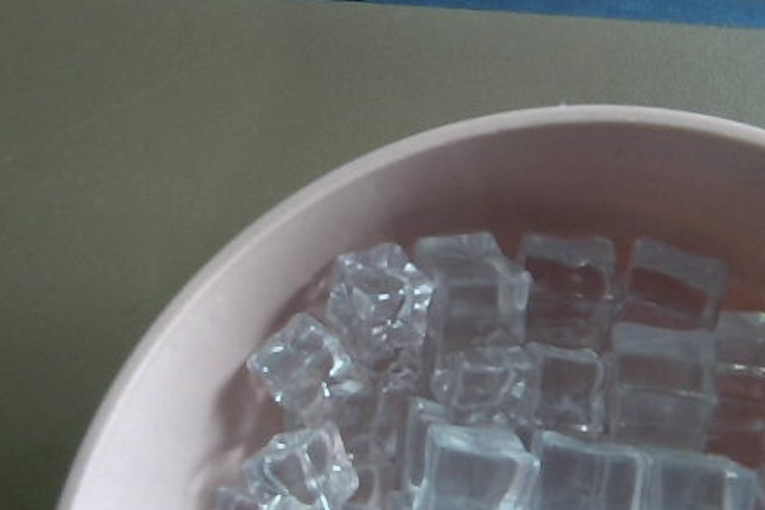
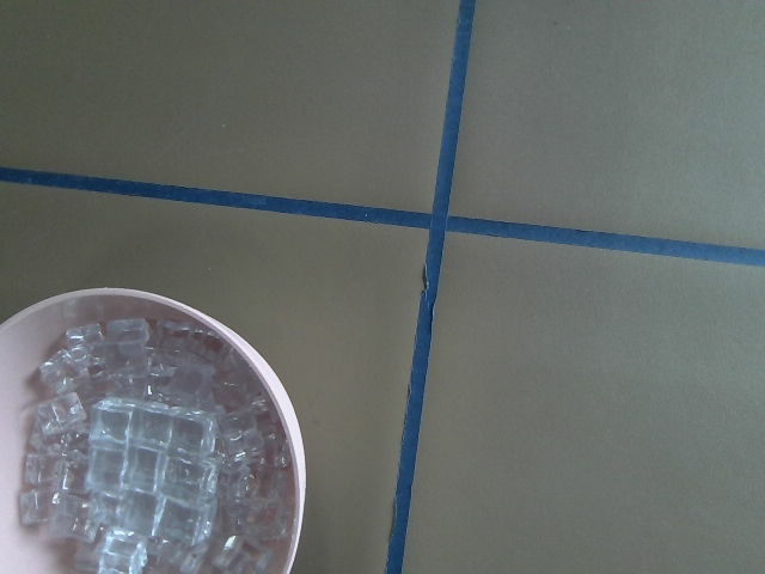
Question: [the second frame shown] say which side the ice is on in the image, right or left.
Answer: Left.

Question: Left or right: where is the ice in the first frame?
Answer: Right.

